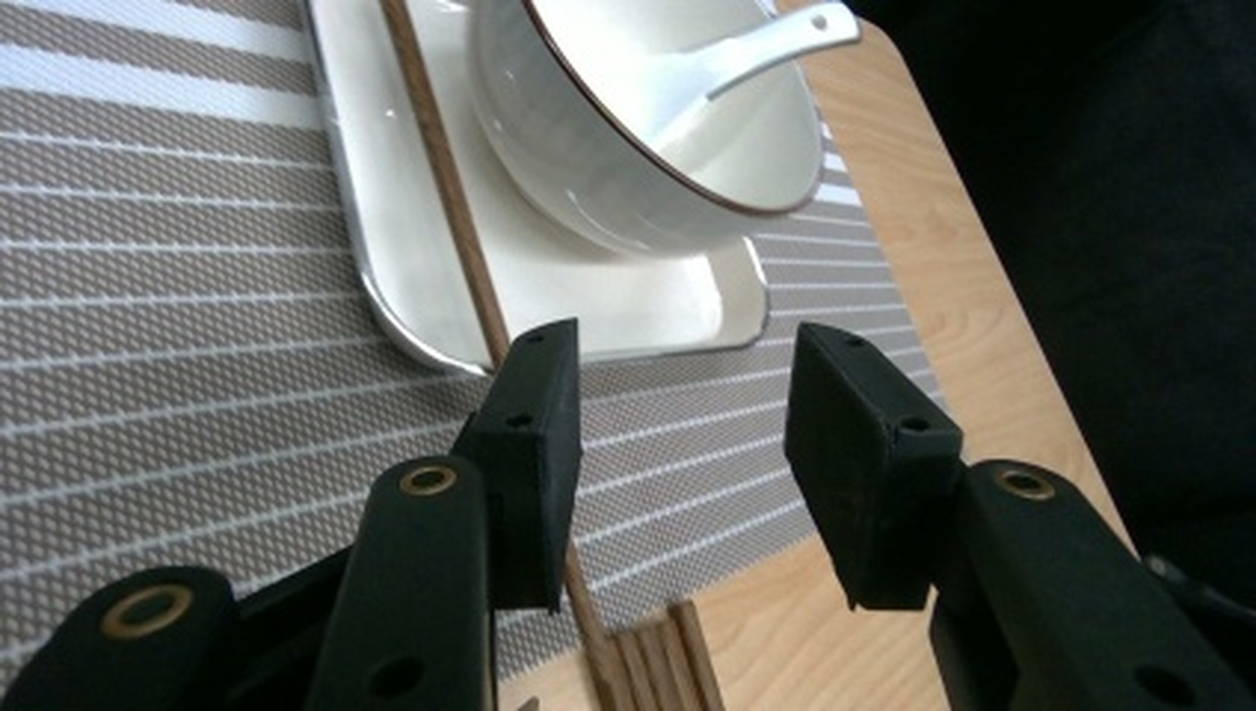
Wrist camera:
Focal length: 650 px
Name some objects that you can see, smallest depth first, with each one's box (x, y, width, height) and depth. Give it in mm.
- gray striped placemat: [0, 0, 936, 684]; 138 mm
- wooden chopstick: [566, 542, 68, 169]; 165 mm
- wooden chopstick: [616, 631, 42, 80]; 171 mm
- wooden chopstick: [637, 622, 44, 89]; 176 mm
- white rectangular tray: [305, 0, 462, 373]; 176 mm
- wooden chopstick: [658, 619, 44, 92]; 179 mm
- wooden chopstick: [669, 601, 57, 110]; 184 mm
- white spoon: [598, 3, 261, 148]; 207 mm
- white bowl: [468, 0, 356, 255]; 226 mm

